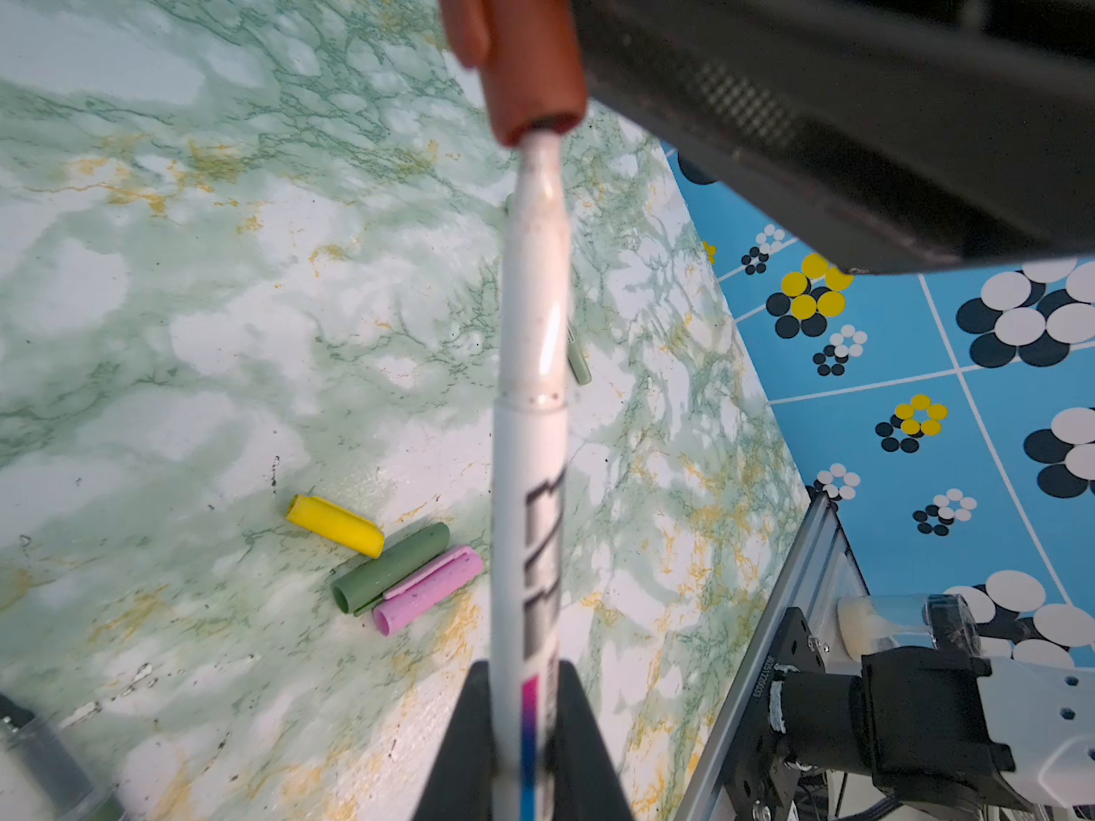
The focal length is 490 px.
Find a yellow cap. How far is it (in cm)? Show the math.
Position in the image: (334, 525)
Edge pixels: (291, 504), (384, 545)
Apparent span = √((384 - 291)² + (545 - 504)²) = 102 px
True span ≈ 4.2 cm
Depth = focal length · true span / apparent span = 490 · 4.2 / 102 = 20.2 cm
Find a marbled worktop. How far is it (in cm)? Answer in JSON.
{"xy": [16, 317], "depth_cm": 16.3}
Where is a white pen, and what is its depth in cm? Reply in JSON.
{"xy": [530, 454], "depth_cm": 6.0}
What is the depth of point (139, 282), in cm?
19.0
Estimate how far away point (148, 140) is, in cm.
20.6
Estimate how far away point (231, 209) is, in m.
0.221
